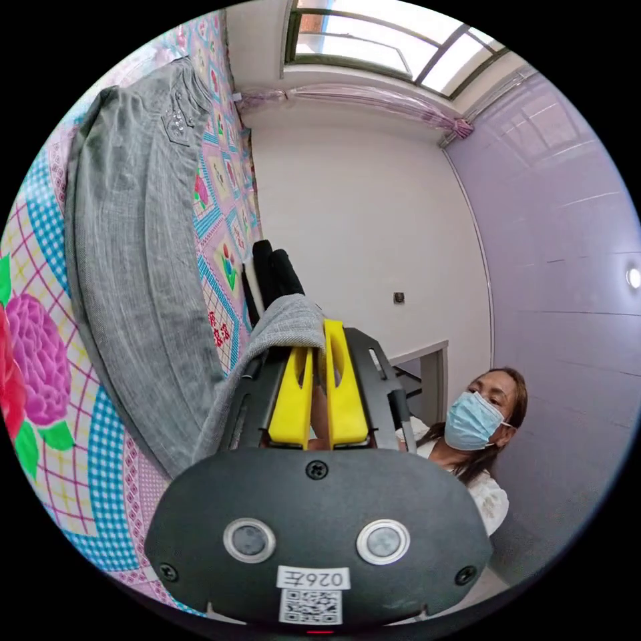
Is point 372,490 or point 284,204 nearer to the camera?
point 372,490

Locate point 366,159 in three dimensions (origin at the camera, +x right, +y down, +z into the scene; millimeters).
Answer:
(312, -1250, 1050)

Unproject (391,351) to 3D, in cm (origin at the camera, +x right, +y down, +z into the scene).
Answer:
(46.9, 16.7, 126.0)

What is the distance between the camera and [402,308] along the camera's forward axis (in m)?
1.231

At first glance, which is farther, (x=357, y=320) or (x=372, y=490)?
(x=357, y=320)

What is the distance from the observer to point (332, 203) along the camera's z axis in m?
1.077

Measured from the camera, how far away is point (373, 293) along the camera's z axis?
1.183m

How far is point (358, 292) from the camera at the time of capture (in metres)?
1.167

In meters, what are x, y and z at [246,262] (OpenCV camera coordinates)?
(-0.274, -0.229, 0.601)

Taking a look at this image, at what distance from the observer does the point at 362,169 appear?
1059 millimetres

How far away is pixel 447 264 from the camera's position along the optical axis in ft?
4.115

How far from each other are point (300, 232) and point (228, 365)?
976mm

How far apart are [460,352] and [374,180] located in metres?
1.560

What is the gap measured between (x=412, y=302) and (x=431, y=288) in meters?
0.201

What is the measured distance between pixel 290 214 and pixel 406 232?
0.806 metres

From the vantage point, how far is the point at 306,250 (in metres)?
1.098

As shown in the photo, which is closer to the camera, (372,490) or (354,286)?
(372,490)

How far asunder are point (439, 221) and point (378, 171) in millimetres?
612

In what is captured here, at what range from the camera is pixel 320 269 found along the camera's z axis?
1122 mm

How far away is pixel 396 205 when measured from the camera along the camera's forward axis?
1.130m

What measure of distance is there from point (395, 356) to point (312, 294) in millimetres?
714
